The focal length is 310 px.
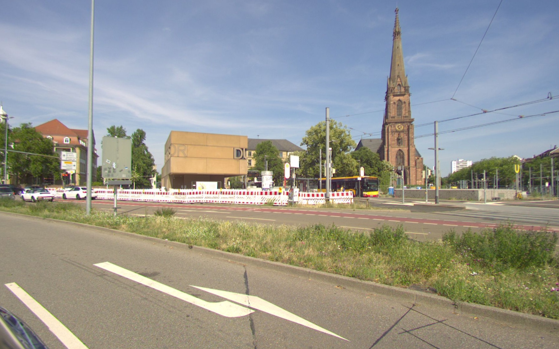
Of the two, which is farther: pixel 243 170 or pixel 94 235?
pixel 243 170

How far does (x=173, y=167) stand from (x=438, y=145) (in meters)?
26.9

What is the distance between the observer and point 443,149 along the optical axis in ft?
92.5

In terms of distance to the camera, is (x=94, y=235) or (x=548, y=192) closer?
(x=94, y=235)

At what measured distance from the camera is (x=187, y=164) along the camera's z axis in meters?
35.3

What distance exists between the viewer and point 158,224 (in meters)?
10.6

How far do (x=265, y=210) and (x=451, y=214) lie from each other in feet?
35.3

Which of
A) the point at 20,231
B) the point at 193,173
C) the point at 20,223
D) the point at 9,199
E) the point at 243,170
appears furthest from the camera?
the point at 243,170

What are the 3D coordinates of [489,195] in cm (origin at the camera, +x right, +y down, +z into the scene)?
(2511, 250, 3791)

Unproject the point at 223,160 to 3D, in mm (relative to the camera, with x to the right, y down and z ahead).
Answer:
(-6814, -1599, 36985)

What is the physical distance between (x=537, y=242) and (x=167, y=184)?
37.2m

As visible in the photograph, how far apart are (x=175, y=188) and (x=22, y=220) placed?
24783mm

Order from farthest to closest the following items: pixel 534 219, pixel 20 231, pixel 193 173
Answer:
pixel 193 173
pixel 534 219
pixel 20 231

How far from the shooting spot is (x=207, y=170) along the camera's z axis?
36.2 metres

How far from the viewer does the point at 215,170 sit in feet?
120

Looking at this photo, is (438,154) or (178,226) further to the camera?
(438,154)

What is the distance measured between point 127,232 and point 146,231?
55cm

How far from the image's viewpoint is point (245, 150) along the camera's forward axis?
38586 millimetres

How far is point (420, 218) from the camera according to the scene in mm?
14952

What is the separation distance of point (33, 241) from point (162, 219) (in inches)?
158

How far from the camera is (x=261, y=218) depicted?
14292 millimetres

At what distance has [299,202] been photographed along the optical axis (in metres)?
20.4

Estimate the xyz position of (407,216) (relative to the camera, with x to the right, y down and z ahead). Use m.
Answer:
(6.58, 2.09, 16.16)
